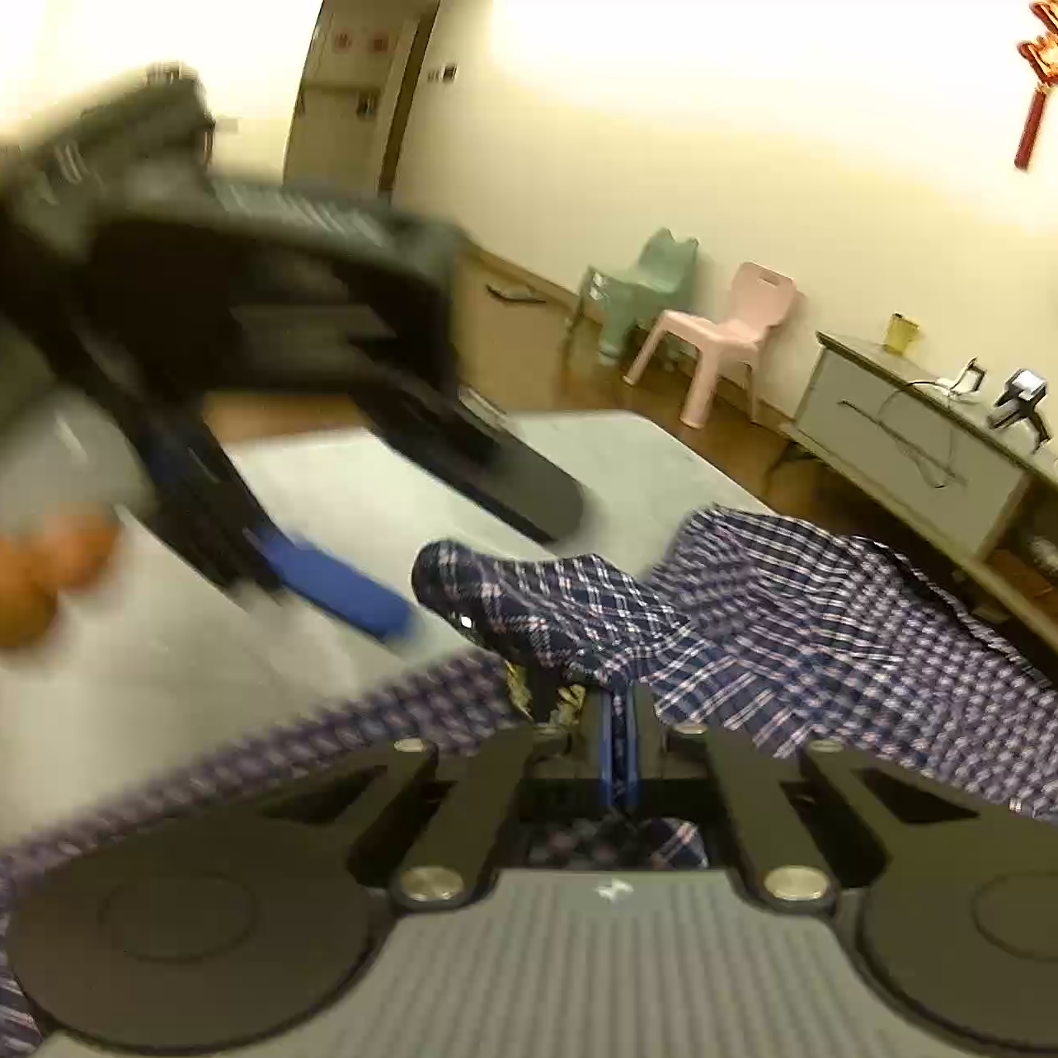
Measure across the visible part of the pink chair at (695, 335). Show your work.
True span ≈ 36.1 cm
Edge pixels: (655, 320), (761, 360)
Span in pixels = √((761 - 655)² + (360 - 320)²) = 113 px
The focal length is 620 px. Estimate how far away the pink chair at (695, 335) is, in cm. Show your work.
Depth = focal length × true span / span in pixels = 620 × 36.1 / 113 = 198.1 cm
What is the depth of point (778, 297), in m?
1.846
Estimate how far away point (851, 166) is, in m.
1.543
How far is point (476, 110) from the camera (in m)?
3.044
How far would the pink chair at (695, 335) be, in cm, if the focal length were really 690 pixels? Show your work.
Depth = focal length × true span / span in pixels = 690 × 36.1 / 113 = 220.4 cm
